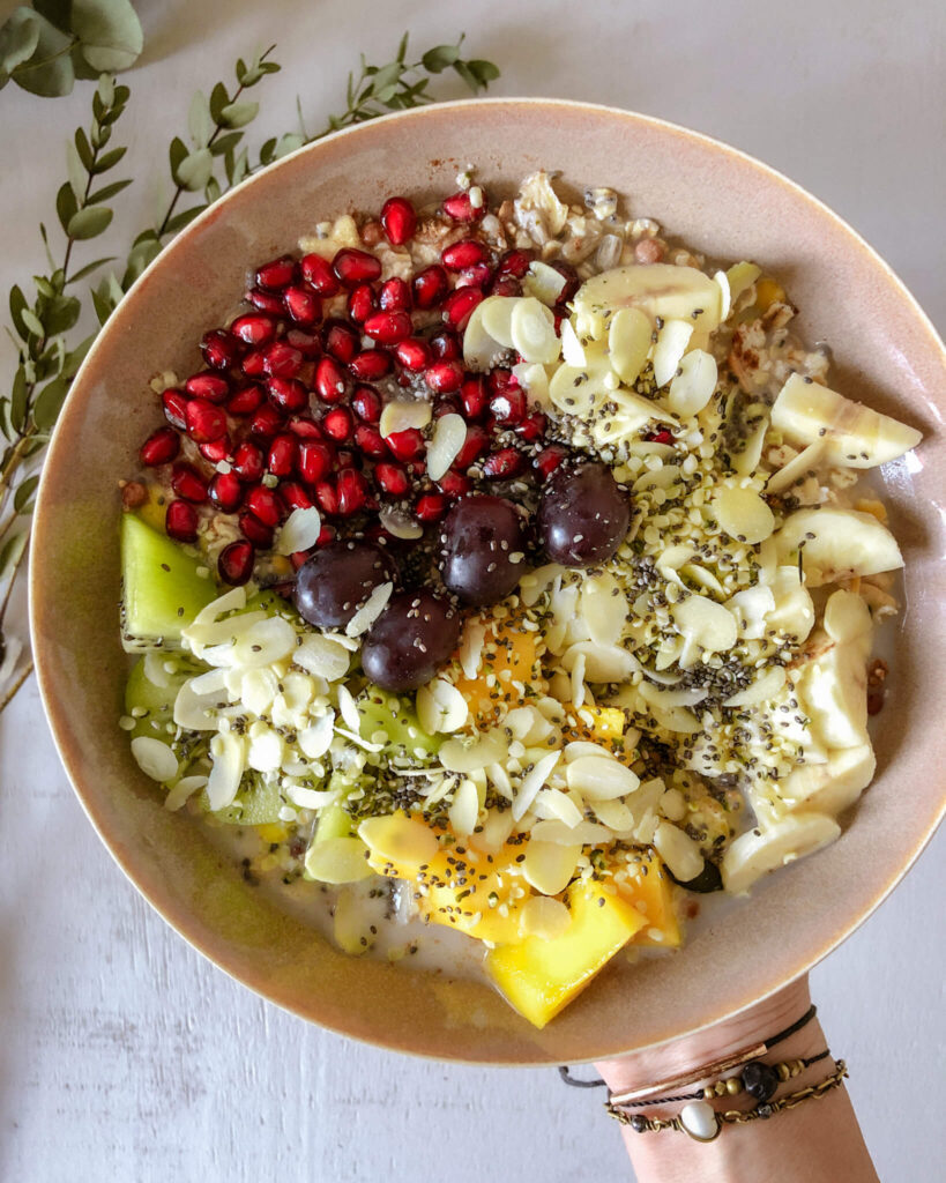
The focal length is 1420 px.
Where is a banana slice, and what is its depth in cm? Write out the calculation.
Pixel: (840, 425)
Endpoints: (776, 400), (908, 451)
Span in pixels = √((908 − 776)² + (451 − 400)²) = 142 px
Actual span ≈ 3.0 cm
Distance from the camera = focal length × actual span / span in pixels = 1420 × 3.0 / 142 = 30.0 cm
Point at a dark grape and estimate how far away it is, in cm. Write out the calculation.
Pixel: (483, 549)
Endpoints: (477, 604), (488, 497)
Span in pixels = √((488 − 477)² + (604 − 497)²) = 108 px
Actual span ≈ 2.2 cm
Distance from the camera = focal length × actual span / span in pixels = 1420 × 2.2 / 108 = 28.9 cm
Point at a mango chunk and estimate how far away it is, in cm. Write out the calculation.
Pixel: (564, 954)
Endpoints: (508, 999), (628, 902)
Span in pixels = √((628 − 508)² + (999 − 902)²) = 154 px
Actual span ≈ 3.2 cm
Distance from the camera = focal length × actual span / span in pixels = 1420 × 3.2 / 154 = 29.5 cm
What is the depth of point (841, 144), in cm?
33.5
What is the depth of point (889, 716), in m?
0.312
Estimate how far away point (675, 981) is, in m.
0.304
